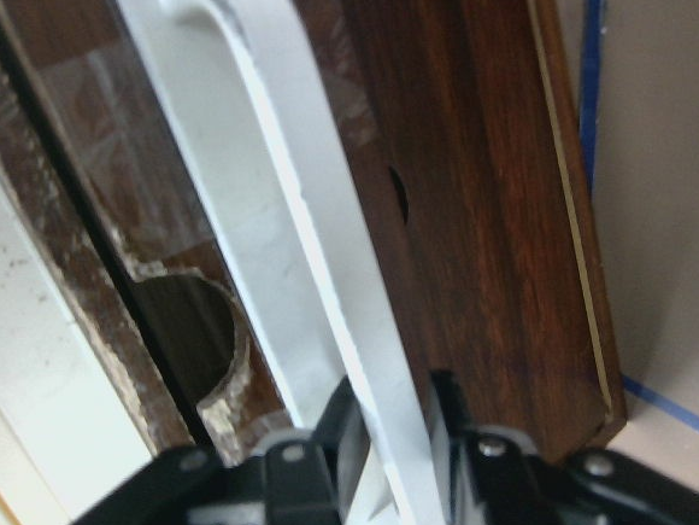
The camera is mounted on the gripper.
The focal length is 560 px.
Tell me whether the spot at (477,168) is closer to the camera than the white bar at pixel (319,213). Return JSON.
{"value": false}
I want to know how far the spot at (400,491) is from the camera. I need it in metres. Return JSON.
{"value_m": 0.142}
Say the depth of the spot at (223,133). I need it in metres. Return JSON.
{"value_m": 0.138}
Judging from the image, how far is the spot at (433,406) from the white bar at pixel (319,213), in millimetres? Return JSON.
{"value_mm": 56}
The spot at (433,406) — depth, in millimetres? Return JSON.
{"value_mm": 138}
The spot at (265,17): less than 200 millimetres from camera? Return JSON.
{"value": true}
